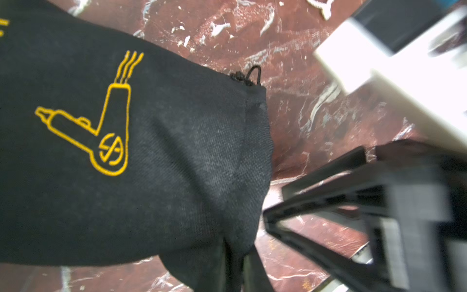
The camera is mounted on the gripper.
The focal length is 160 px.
(1) Please find the distance between the black cloth at 137,142 and the gripper's fingertips. Give it in mm. Digits only.
Solution: 95
